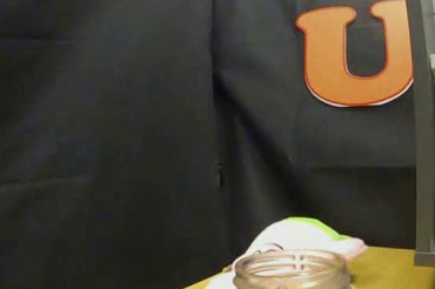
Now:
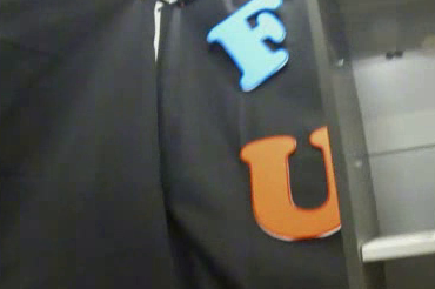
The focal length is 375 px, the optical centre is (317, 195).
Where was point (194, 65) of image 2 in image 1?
out of view
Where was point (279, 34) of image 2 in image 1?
out of view
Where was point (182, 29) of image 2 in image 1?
out of view
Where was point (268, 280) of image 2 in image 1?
[313, 153]
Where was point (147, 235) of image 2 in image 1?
[191, 103]
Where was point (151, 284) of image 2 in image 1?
[188, 154]
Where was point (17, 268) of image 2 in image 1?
[48, 130]
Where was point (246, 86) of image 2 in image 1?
out of view
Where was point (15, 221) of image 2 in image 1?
[53, 83]
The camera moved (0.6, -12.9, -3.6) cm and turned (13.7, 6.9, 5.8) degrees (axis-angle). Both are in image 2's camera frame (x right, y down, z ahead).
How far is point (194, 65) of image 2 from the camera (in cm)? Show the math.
Same point in image 1: out of view, so can't triangulate
Estimated depth ~ 101.3 cm
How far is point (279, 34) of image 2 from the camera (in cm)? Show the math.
Same point in image 1: out of view, so can't triangulate
Estimated depth ~ 96.1 cm
